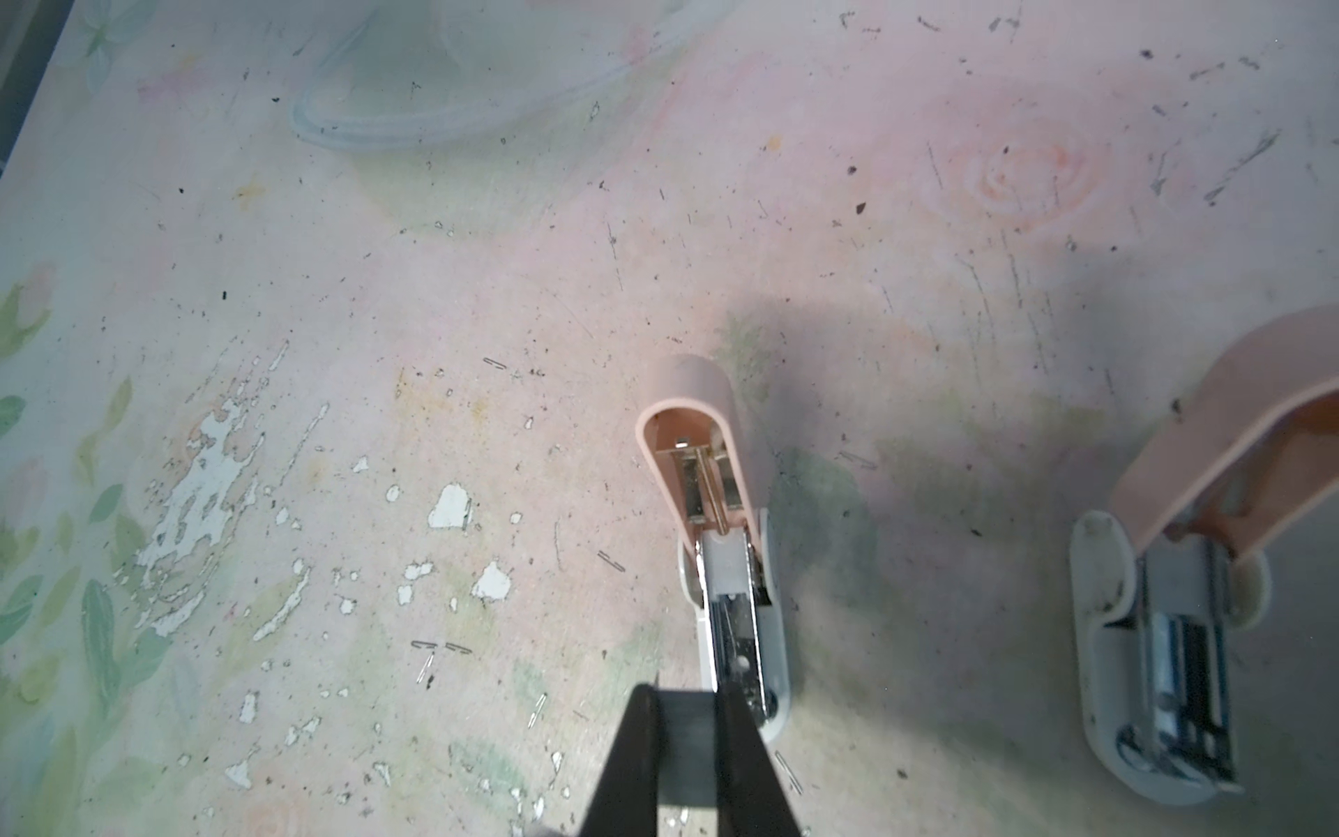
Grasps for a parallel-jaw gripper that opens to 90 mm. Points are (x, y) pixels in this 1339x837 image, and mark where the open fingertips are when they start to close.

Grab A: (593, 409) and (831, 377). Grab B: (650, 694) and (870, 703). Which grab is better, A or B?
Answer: A

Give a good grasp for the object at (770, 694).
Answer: [[642, 492], [776, 477]]

